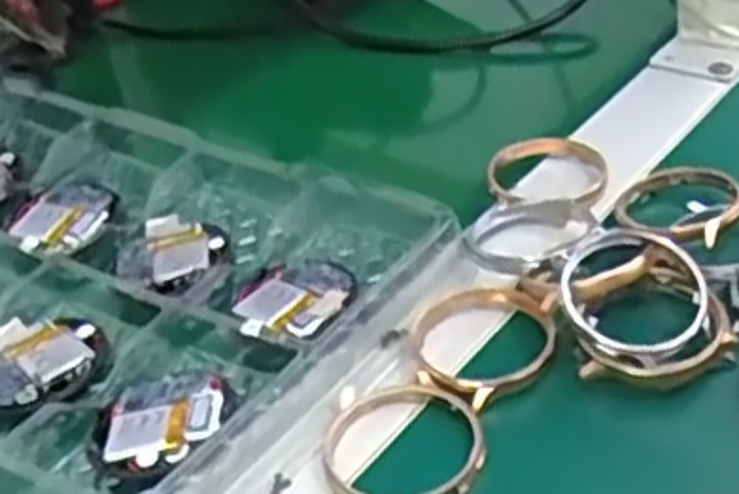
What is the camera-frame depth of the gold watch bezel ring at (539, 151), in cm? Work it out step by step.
Edge pixels: (486, 170), (607, 172)
Physical span across the line of sight ≈ 4.6 cm
Span in the image = √((607 − 486)² + (172 − 170)²) = 121 px
Focal length ≈ 1100 px
Distance = focal length × physical span ÷ span in the image = 1100 × 4.6 ÷ 121 = 41.8 cm
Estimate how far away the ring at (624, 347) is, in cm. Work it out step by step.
Edge pixels: (559, 296), (709, 296)
Physical span across the line of sight ≈ 4.7 cm
Span in the image = 709 − 559 = 150 px
Distance = focal length × physical span ÷ span in the image = 1100 × 4.7 ÷ 150 = 34.5 cm
